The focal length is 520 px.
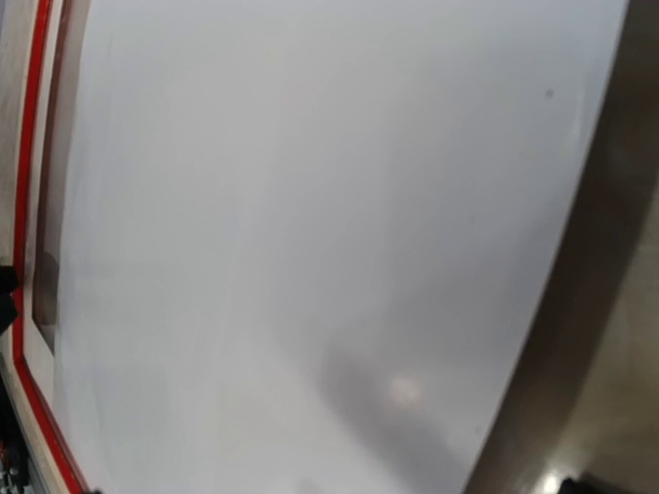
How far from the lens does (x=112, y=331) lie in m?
0.249

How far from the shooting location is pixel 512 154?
0.099 meters

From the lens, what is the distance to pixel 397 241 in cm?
12.1

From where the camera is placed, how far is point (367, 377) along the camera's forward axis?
0.420 feet

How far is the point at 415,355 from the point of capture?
11.7 centimetres

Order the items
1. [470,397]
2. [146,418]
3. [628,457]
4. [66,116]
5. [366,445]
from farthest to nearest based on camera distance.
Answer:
[66,116] > [146,418] > [366,445] > [470,397] > [628,457]

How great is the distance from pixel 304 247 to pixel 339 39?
56 millimetres

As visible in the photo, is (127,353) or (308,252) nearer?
(308,252)

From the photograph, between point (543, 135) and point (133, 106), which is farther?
point (133, 106)

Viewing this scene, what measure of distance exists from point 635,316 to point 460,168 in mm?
46

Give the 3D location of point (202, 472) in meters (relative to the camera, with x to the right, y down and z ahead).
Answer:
(-0.047, 0.087, 0.191)

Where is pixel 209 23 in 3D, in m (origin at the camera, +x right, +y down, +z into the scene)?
(-0.041, -0.080, 0.176)

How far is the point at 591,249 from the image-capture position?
8.9 centimetres

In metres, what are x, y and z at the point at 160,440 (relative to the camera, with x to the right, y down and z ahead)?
(-0.072, 0.085, 0.217)

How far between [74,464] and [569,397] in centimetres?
32.8

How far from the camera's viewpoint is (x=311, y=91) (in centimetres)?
13.8

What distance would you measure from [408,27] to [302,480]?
0.125 meters

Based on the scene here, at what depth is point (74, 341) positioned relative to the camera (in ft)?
0.987

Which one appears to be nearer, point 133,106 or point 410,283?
point 410,283

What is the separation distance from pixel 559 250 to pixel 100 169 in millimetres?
235

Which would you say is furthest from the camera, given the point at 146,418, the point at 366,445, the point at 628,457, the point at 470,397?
the point at 146,418

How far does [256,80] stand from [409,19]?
0.189 ft

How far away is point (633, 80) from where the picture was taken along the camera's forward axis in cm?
8.1
